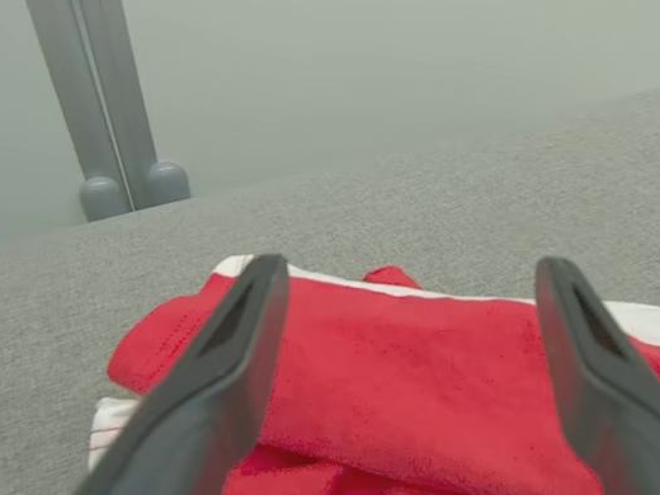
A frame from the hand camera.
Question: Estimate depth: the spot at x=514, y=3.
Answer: Approximately 71.8cm.

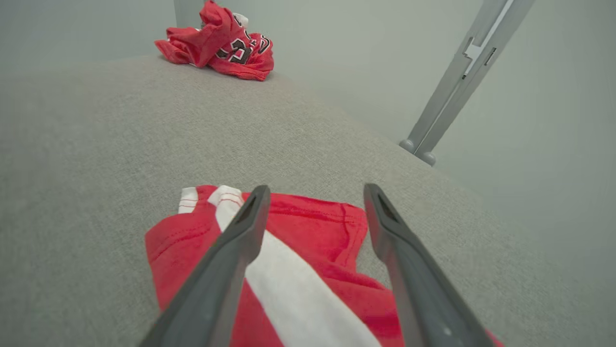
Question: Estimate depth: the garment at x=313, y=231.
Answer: Approximately 19.3cm.

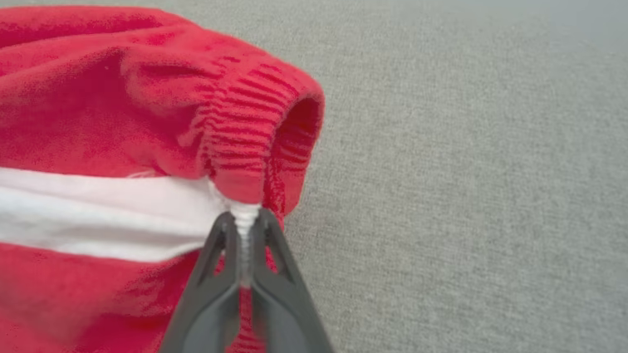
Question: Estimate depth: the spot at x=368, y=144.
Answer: Approximately 22.2cm.

